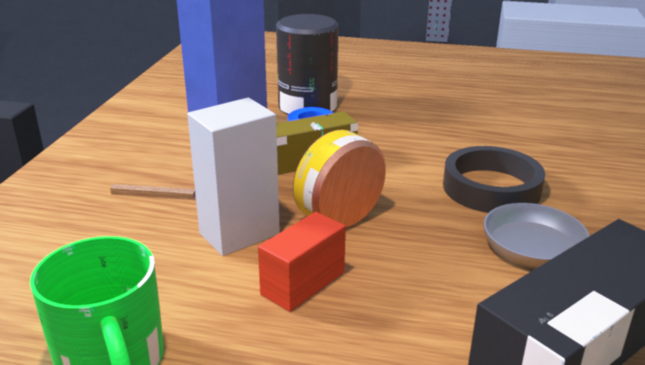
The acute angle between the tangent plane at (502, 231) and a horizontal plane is 0°.
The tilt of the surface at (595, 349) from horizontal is 90°.
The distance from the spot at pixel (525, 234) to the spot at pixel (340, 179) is 0.17 m.
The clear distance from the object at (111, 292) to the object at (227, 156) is 0.09 m.
